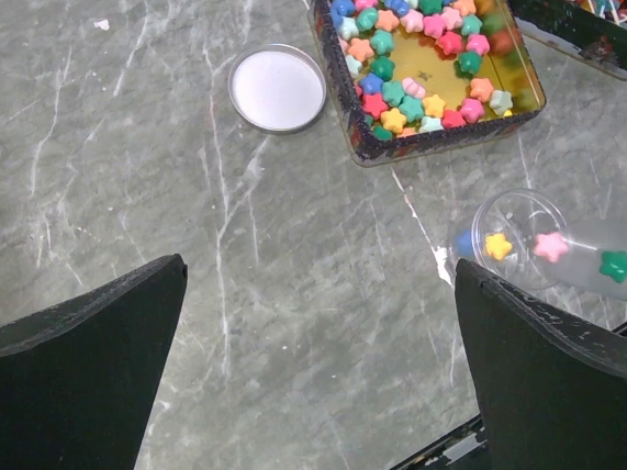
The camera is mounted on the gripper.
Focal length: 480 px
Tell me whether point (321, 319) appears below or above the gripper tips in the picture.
In the picture, point (321, 319) is below the gripper tips.
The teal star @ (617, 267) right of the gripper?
yes
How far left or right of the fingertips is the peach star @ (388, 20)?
Estimate: 2.0 in right.
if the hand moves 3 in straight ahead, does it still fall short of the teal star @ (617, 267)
yes
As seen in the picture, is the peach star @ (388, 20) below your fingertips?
No.
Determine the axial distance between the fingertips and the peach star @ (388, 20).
The peach star @ (388, 20): 13.4 in.
